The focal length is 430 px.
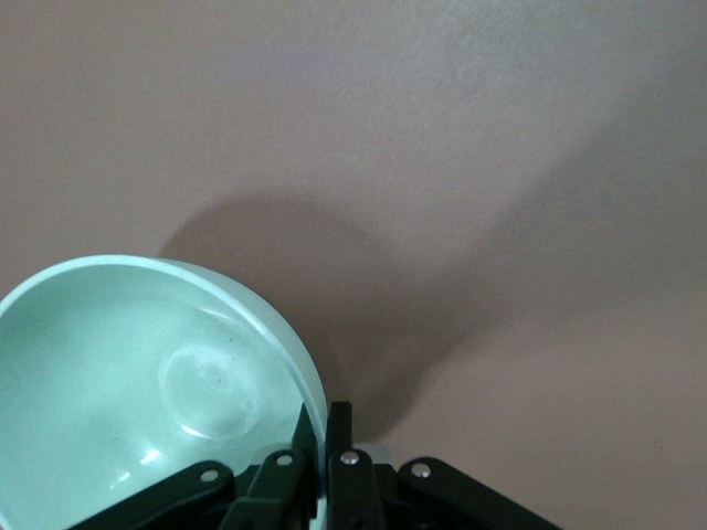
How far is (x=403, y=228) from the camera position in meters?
0.19

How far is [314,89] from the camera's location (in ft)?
0.59

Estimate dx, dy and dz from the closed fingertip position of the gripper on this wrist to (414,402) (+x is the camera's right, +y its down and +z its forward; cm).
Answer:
(3.8, 0.3, 3.5)

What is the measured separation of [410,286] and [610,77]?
115mm

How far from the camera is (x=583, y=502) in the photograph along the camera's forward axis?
196mm

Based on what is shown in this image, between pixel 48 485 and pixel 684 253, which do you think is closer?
pixel 48 485

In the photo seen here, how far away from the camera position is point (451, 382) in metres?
0.20

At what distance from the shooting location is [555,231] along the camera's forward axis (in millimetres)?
179

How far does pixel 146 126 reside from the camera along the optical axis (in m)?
0.19

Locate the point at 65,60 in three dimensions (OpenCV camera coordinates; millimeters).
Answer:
(-130, -92, 189)

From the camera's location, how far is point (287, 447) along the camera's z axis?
126mm

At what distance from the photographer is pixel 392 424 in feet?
0.66

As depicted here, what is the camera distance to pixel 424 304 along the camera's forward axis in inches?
7.50

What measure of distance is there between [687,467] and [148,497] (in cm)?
21.6

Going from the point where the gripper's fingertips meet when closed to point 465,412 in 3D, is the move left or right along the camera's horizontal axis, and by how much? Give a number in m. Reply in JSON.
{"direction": "right", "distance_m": 0.061}

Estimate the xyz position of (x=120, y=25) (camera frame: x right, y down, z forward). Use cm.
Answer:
(-10.2, -10.5, 18.4)

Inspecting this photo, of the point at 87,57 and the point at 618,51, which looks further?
the point at 87,57

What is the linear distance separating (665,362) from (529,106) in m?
0.12

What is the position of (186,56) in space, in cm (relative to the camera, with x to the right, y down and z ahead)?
(-7.4, -9.1, 18.4)

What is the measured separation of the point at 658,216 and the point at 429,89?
107 mm

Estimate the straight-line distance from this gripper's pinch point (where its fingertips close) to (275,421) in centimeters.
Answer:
2.8

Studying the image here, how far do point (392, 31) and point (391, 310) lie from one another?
11.7cm

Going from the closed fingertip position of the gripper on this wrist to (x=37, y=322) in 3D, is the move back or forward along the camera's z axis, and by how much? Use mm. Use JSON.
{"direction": "back", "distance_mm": 23}

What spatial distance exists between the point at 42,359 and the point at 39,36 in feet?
0.47
